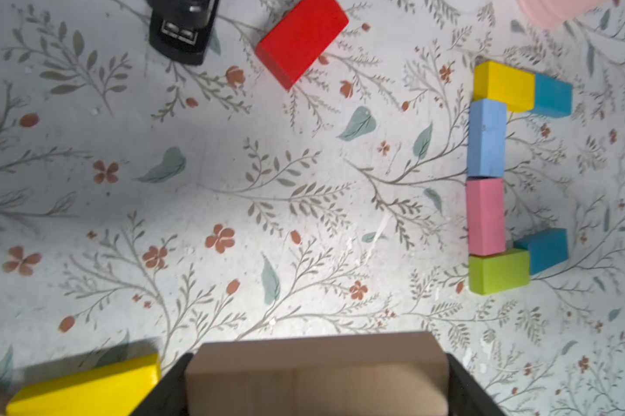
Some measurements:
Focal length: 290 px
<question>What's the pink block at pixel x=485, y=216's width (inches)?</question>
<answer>about 1.3 in</answer>
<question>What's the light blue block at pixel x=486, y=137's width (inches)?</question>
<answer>about 1.3 in</answer>
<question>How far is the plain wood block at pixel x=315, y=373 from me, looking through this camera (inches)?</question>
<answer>about 3.1 in</answer>
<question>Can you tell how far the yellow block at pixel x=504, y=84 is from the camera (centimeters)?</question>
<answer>about 25.0 cm</answer>
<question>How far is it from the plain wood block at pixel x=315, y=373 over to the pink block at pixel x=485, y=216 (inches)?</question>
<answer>about 8.6 in</answer>
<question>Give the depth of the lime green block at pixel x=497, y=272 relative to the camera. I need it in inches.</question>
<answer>about 9.9 in</answer>
